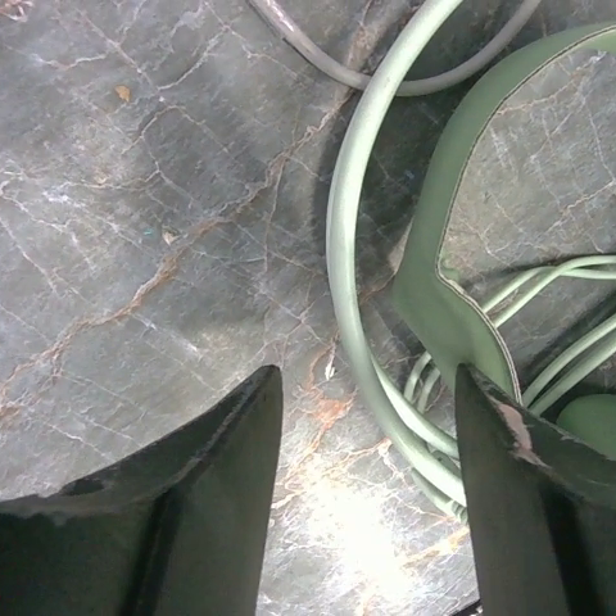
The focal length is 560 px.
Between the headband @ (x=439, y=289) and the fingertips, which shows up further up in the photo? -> In the photo, the headband @ (x=439, y=289) appears further up.
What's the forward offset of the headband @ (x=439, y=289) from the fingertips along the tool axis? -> Approximately 0.3 inches.
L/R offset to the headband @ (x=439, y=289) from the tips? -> 0.7 inches right or so.
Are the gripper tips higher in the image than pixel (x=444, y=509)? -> Yes.
